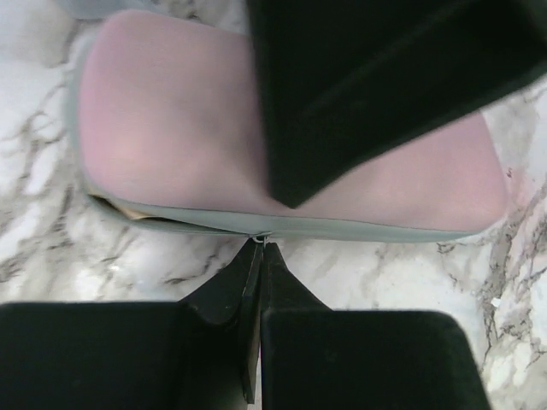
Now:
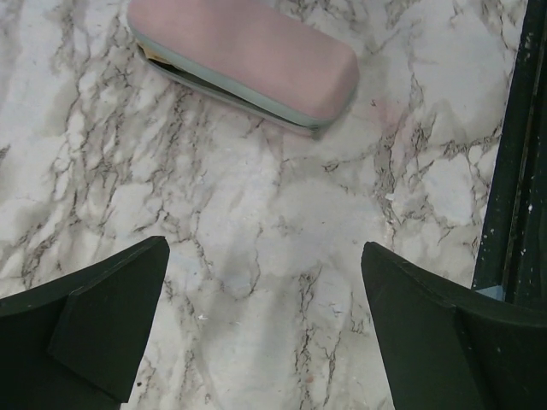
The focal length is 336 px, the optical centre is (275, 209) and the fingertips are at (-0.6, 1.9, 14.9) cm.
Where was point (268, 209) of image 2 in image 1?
[362, 288]
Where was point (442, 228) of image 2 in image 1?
[533, 351]
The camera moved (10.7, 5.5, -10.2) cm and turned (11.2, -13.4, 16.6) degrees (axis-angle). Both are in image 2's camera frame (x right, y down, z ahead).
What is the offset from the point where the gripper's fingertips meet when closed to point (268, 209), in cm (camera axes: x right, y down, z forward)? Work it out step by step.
Match in image 1: (362, 288)
Lens distortion: small
Corrected for the turn = (362, 288) rotated by (-11.2, 13.4, -16.6) degrees = (495, 327)
Parallax in x = 495 − 268 = 227 px
Pixels from centre = 495 − 275 = 220 px
Depth = (focal length × move right − pixels from centre × move ahead) / parallax = (336 × 10.7 − 220 × (-10.2)) / 227 = (3595.2 − (-2244)) / 227 = 5839.2 / 227 = 25.7 cm
Right of the camera = (x − centre x) × depth / focal length = (268 − 275) × 25.7 / 336 = -0.5 cm
Down from the camera = (y − centre y) × depth / focal length = (209 − 209) × 25.7 / 336 = 0.0 cm
From the fingertips = (right, down, depth) − fingertips = (-0.5, 0.0, 25.7) − (-0.6, 1.9, 14.9) = (0.1, -1.9, 10.8) cm
Between the fingers? no
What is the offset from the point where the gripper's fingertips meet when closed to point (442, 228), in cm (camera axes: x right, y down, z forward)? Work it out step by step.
Match in image 1: (533, 351)
Lens distortion: small
Corrected for the turn = (533, 351) rotated by (-11.2, 13.4, -16.6) degrees = (788, 361)
Parallax in x = 788 − 442 = 346 px
Pixels from centre = 788 − 275 = 513 px
Depth = (focal length × move right − pixels from centre × move ahead) / parallax = (336 × 10.7 − 513 × (-10.2)) / 346 = (3595.2 − (-5232.6)) / 346 = 8827.8 / 346 = 25.5 cm
Right of the camera = (x − centre x) × depth / focal length = (442 − 275) × 25.5 / 336 = 12.7 cm
Down from the camera = (y − centre y) × depth / focal length = (228 − 209) × 25.5 / 336 = 1.4 cm
From the fingertips = (right, down, depth) − fingertips = (12.7, 1.4, 25.5) − (-0.6, 1.9, 14.9) = (13.3, -0.5, 10.6) cm
Between the fingers? no
